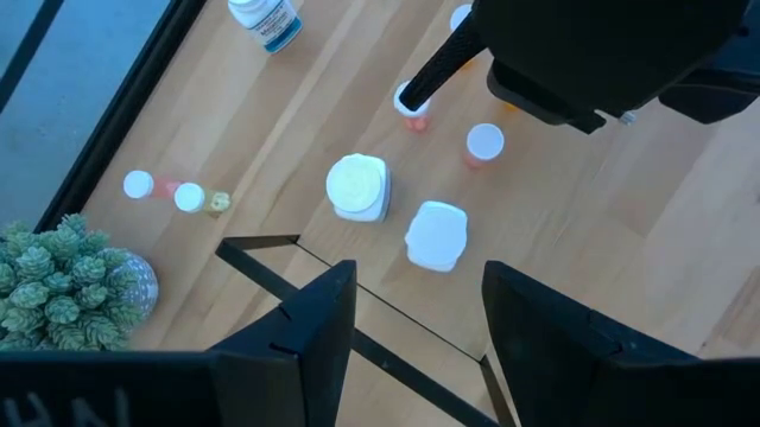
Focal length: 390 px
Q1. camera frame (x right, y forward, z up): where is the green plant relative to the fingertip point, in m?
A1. -0.262, 0.193, -0.057

